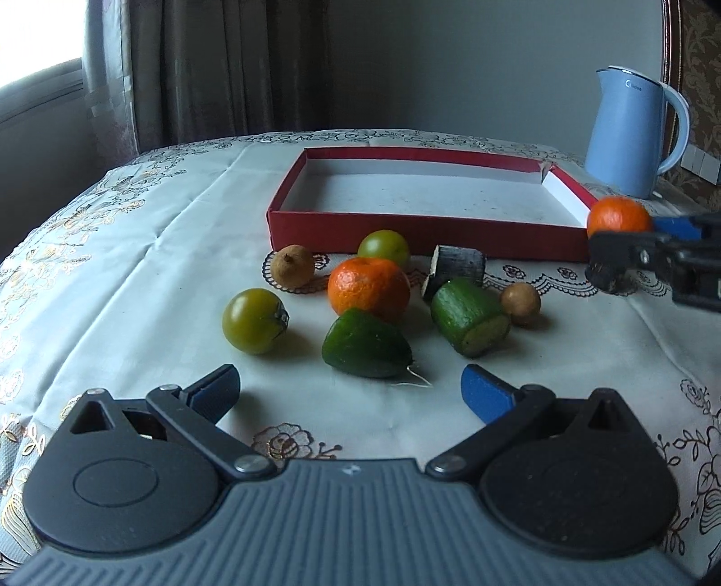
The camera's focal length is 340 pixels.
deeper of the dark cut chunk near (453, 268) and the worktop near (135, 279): The worktop
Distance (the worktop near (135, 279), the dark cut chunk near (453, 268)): 23.4 centimeters
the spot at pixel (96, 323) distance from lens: 18.5 centimeters
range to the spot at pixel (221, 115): 77.9 centimeters
